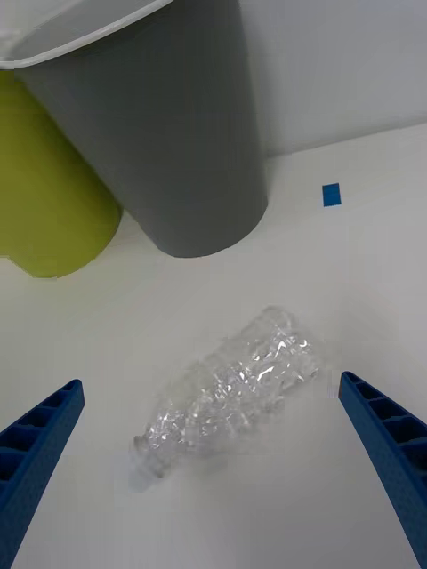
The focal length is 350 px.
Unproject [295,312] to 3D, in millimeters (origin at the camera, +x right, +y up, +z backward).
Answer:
(77, -23, -313)

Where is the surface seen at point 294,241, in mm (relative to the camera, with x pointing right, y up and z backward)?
(88, 48, -366)

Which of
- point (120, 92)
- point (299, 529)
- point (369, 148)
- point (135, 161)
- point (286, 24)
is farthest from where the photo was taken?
point (369, 148)

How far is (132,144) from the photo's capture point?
0.281 metres

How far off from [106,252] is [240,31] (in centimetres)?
29.1

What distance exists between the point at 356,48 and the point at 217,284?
0.298 meters

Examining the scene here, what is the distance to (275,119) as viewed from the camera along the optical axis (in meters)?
0.445

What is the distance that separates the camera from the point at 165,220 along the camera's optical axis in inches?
13.94

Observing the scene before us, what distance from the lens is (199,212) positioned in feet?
1.132

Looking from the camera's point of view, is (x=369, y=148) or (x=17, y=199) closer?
(x=17, y=199)

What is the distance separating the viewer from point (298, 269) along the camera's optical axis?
0.342 meters

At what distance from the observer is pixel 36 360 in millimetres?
380

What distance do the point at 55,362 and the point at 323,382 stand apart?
10.67 inches

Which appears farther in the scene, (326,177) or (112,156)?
(326,177)

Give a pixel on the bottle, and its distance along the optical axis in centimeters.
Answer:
(231, 392), 27.5 centimeters

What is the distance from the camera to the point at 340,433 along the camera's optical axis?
243 mm

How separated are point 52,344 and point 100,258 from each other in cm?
12.7

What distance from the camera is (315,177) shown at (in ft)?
1.374
